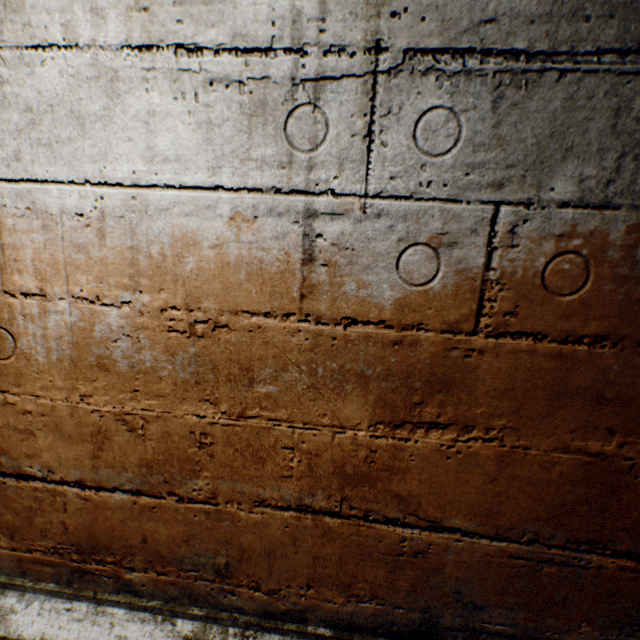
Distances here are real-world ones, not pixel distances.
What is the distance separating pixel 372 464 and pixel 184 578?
32.1 inches

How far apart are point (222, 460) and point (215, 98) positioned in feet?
3.43

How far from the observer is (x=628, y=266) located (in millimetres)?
804

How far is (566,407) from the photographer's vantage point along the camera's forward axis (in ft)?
2.91

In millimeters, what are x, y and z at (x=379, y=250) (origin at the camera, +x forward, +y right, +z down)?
(857, 159, -186)

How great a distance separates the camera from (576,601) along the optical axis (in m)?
1.00

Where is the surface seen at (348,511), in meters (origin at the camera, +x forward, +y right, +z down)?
(1.02, 0.09, 0.61)

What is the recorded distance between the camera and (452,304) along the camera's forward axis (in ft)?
2.84

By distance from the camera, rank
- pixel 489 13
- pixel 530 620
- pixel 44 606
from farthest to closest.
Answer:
pixel 44 606
pixel 530 620
pixel 489 13

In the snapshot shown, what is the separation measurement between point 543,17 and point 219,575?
6.04 feet

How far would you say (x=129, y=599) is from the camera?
3.83 ft

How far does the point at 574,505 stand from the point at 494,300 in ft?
2.18

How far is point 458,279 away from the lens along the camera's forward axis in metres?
0.85

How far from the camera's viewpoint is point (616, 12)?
0.71 meters

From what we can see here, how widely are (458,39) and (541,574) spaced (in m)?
1.51

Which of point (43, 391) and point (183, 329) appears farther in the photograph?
point (43, 391)

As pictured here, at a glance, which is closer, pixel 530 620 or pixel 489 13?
pixel 489 13

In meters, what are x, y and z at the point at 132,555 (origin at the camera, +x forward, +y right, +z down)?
(1.14, -0.67, 0.84)

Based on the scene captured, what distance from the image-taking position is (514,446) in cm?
92

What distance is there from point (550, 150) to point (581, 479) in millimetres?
903

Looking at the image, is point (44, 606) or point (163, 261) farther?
point (44, 606)

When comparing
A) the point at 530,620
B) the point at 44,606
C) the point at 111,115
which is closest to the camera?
the point at 111,115

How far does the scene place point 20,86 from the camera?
34.3 inches
